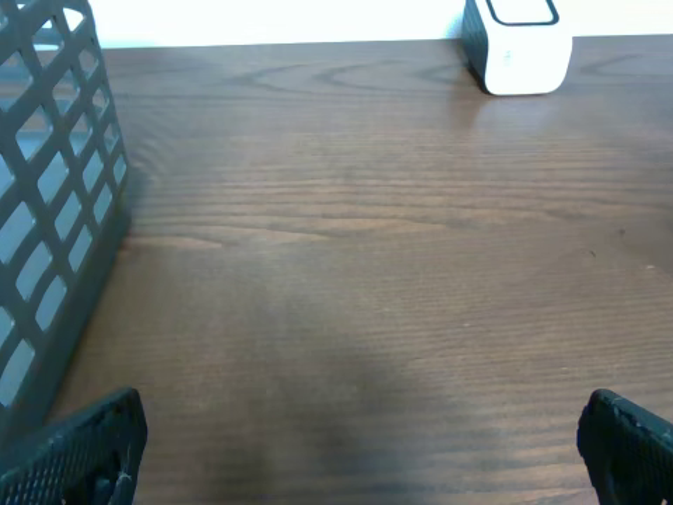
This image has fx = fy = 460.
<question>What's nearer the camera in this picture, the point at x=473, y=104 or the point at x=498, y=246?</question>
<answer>point at x=498, y=246</answer>
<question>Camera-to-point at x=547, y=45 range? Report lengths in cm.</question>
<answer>42.5</answer>
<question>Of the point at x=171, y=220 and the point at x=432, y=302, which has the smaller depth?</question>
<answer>point at x=432, y=302</answer>
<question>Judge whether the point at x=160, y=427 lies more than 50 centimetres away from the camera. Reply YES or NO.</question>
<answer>NO</answer>
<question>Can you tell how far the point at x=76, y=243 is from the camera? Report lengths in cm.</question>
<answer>24.8</answer>
